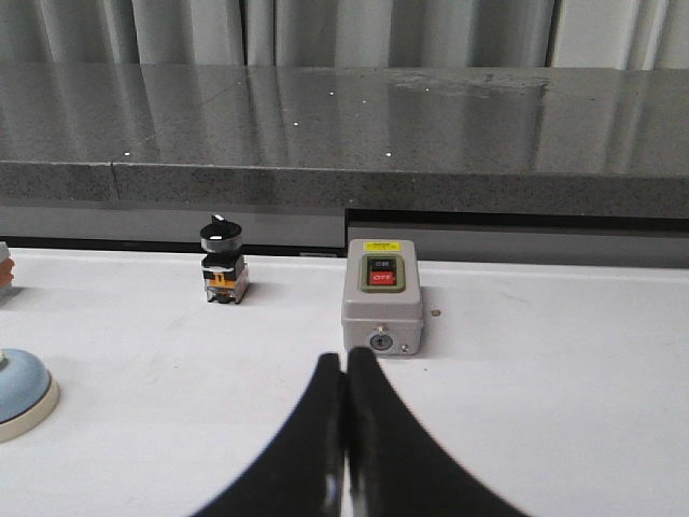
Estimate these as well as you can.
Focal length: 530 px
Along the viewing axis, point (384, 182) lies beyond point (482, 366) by 104 mm.
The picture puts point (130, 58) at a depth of 1059 mm.
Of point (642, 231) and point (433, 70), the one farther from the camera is point (433, 70).
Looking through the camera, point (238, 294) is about 447 mm away.
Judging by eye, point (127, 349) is 395 mm from the camera.
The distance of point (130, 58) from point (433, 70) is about 600 mm.
